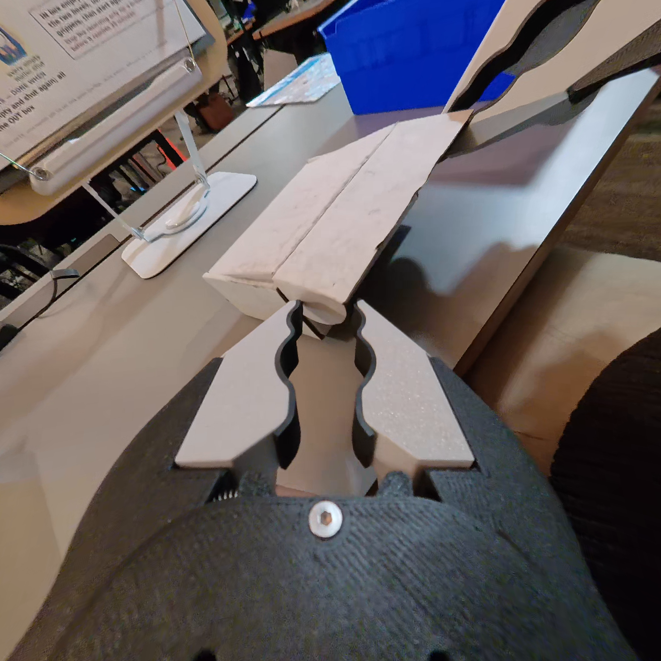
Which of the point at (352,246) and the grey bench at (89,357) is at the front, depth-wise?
The point at (352,246) is in front.
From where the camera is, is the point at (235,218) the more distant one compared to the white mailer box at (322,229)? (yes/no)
Yes.
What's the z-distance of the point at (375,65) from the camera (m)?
Roughly 0.343 metres.
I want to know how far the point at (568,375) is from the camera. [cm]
About 19.4 centimetres from the camera.
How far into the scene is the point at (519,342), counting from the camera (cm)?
22.3 centimetres, roughly.
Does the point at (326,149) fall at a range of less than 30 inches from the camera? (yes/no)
Yes.
